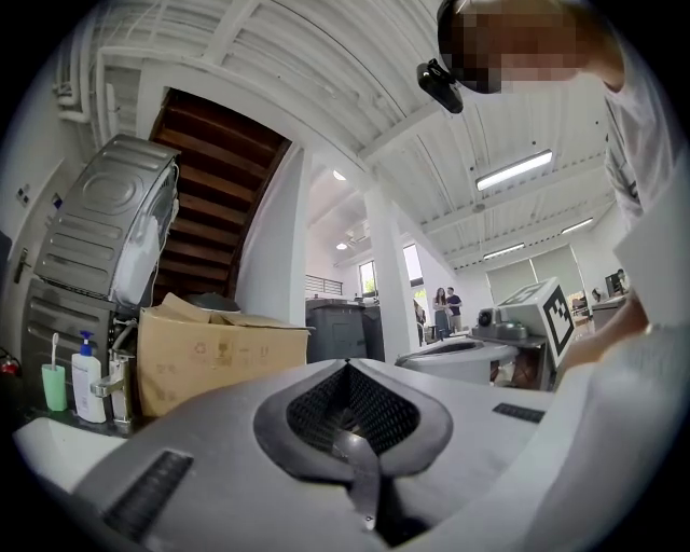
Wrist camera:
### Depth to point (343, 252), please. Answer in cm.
389.4 centimetres

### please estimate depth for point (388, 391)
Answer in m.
0.066 metres

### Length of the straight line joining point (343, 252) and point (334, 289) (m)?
0.920 metres

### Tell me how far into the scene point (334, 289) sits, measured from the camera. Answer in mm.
3960 millimetres

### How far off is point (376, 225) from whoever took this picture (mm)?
1683 millimetres

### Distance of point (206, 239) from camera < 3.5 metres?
Yes

